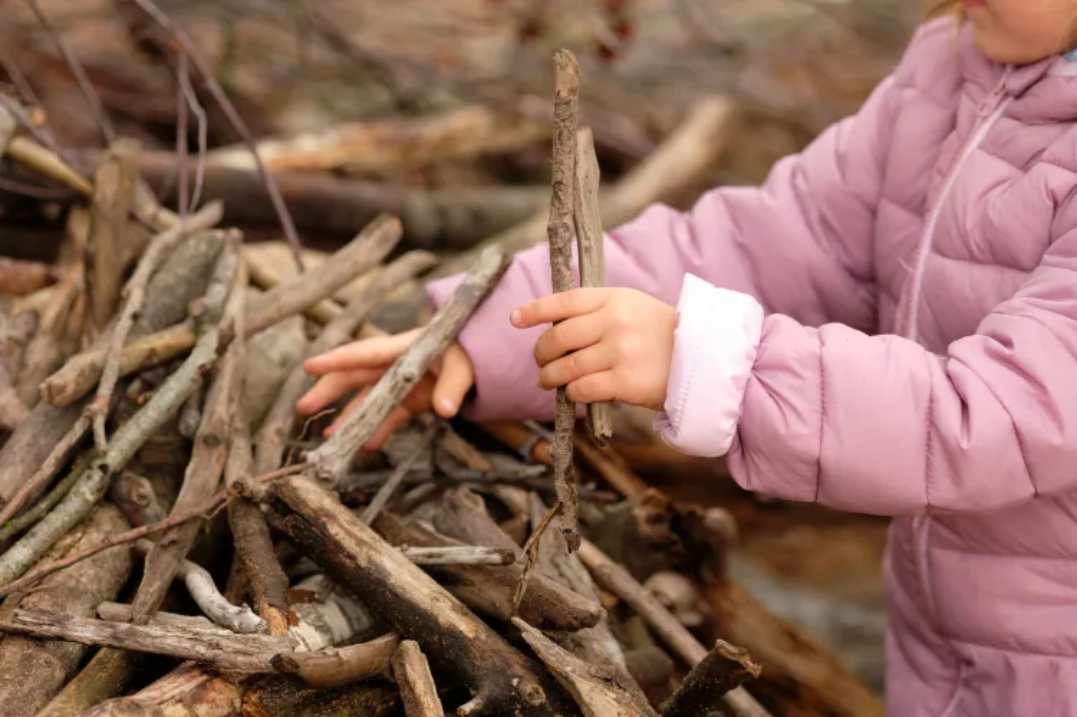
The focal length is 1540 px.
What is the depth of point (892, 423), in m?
0.858
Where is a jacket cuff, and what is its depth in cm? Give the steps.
Location: (708, 368)
Edges: (694, 454), (723, 289)
Apparent size = sqrt((723 - 694)**2 + (454 - 289)**2) = 168 px
Real size ~ 9.4 cm
Depth = focal length * real size / apparent size = 1540 * 9.4 / 168 = 86.2 cm
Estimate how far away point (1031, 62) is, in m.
0.951
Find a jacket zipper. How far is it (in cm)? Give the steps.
Location: (952, 176)
Edges: (906, 336), (1007, 69)
Apparent size = sqrt((1007 - 906)**2 + (336 - 69)**2) = 285 px
Real size ~ 17.9 cm
Depth = focal length * real size / apparent size = 1540 * 17.9 / 285 = 96.7 cm
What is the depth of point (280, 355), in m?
1.082
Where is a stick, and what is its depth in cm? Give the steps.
Location: (563, 275)
Edges: (563, 51), (572, 551)
Apparent size = sqrt((572 - 563)**2 + (551 - 51)**2) = 500 px
Real size ~ 26.8 cm
Depth = focal length * real size / apparent size = 1540 * 26.8 / 500 = 82.5 cm
